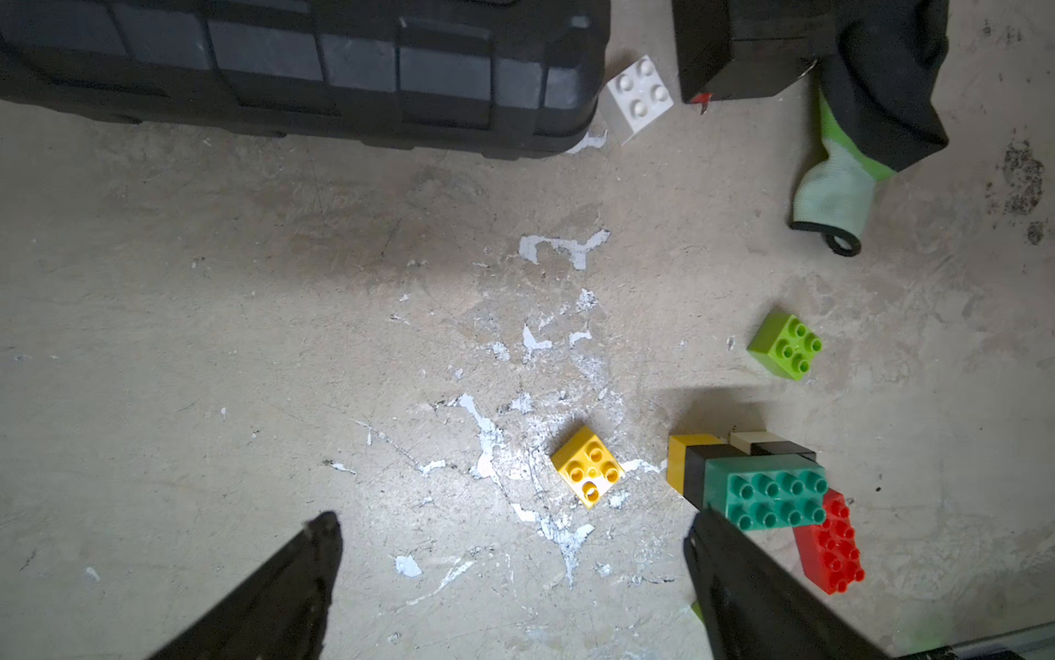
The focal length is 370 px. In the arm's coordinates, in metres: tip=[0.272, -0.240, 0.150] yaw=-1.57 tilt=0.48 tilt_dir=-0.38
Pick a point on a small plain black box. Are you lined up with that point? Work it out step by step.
Small plain black box: at (731, 52)
Going straight down, the gripper lands at: (481, 405)
Offset right in the image ≈ 0.133 m
Offset up in the image ≈ 0.186 m
Image right, in the arm's axes = (cos(yaw), sin(yaw)) = (cos(-1.57), sin(-1.57)) = (0.001, -1.000)
Image up, in the arm's axes = (-sin(yaw), cos(yaw)) = (1.000, 0.001)
Move = offset right × image right + offset up × image up = 0.133 × (0.001, -1.000) + 0.186 × (1.000, 0.001) = (0.186, -0.133) m
New position = tip + move = (0.272, -0.240) + (0.186, -0.133) = (0.458, -0.373) m
Length of the move = √(0.186² + (-0.133)²) = 0.229 m
Lined up (within 0.02 m)? 0.229 ≥ 0.02, so no
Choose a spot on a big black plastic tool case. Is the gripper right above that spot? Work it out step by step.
Big black plastic tool case: at (297, 75)
Going straight down, the gripper lands at: (481, 405)
Offset right in the image ≈ -0.075 m
Offset up in the image ≈ 0.140 m
Image right, in the arm's axes = (cos(yaw), sin(yaw)) = (cos(-1.57), sin(-1.57)) = (0.001, -1.000)
Image up, in the arm's axes = (-sin(yaw), cos(yaw)) = (1.000, 0.001)
Move = offset right × image right + offset up × image up = -0.075 × (0.001, -1.000) + 0.140 × (1.000, 0.001) = (0.140, 0.075) m
New position = tip + move = (0.272, -0.240) + (0.140, 0.075) = (0.412, -0.165) m
Length of the move = √(0.140² + 0.075²) = 0.159 m
Lined up (within 0.02 m)? 0.159 ≥ 0.02, so no
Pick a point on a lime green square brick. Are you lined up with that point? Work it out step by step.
Lime green square brick: at (784, 345)
Going straight down, the gripper lands at: (481, 405)
Offset right in the image ≈ 0.198 m
Offset up in the image ≈ 0.034 m
Image right, in the arm's axes = (cos(yaw), sin(yaw)) = (cos(-1.57), sin(-1.57)) = (0.001, -1.000)
Image up, in the arm's axes = (-sin(yaw), cos(yaw)) = (1.000, 0.001)
Move = offset right × image right + offset up × image up = 0.198 × (0.001, -1.000) + 0.034 × (1.000, 0.001) = (0.034, -0.198) m
New position = tip + move = (0.272, -0.240) + (0.034, -0.198) = (0.306, -0.438) m
Length of the move = √(0.034² + (-0.198)²) = 0.201 m
Lined up (within 0.02 m)? 0.201 ≥ 0.02, so no
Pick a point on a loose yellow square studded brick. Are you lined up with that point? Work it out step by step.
Loose yellow square studded brick: at (588, 466)
Going straight down, the gripper lands at: (481, 405)
Offset right in the image ≈ 0.064 m
Offset up in the image ≈ -0.034 m
Image right, in the arm's axes = (cos(yaw), sin(yaw)) = (cos(-1.57), sin(-1.57)) = (0.001, -1.000)
Image up, in the arm's axes = (-sin(yaw), cos(yaw)) = (1.000, 0.001)
Move = offset right × image right + offset up × image up = 0.064 × (0.001, -1.000) + (-0.034) × (1.000, 0.001) = (-0.034, -0.064) m
New position = tip + move = (0.272, -0.240) + (-0.034, -0.064) = (0.238, -0.304) m
Length of the move = √((-0.034)² + (-0.064)²) = 0.072 m
Lined up (within 0.02 m)? 0.072 ≥ 0.02, so no
